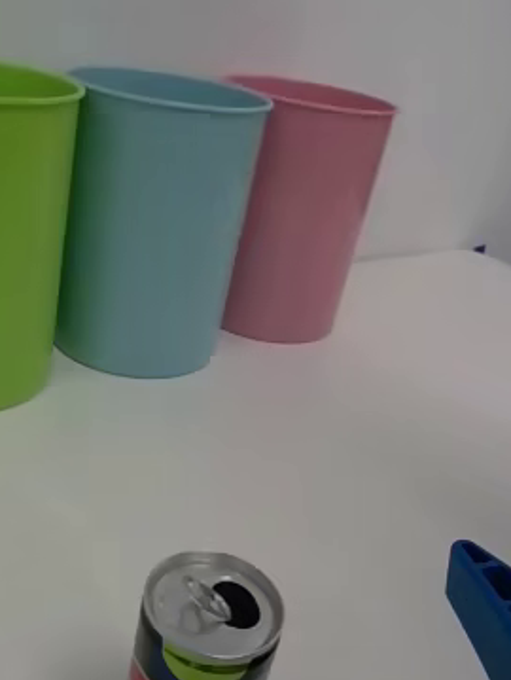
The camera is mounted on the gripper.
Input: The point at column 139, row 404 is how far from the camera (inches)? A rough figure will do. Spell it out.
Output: Twenty-three inches.
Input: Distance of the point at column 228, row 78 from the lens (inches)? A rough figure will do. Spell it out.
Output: Twenty-nine inches.
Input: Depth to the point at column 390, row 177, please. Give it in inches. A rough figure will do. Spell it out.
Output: Thirty-eight inches.
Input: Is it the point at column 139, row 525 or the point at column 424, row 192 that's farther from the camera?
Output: The point at column 424, row 192.
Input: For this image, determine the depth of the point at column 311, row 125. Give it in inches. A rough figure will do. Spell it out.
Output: Twenty-five inches.
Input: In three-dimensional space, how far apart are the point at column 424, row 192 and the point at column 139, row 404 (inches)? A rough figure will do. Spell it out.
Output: Twenty-three inches.
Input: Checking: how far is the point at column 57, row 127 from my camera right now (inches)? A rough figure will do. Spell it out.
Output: Eighteen inches.
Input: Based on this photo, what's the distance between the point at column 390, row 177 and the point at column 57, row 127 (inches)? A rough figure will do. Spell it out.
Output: Twenty-three inches.
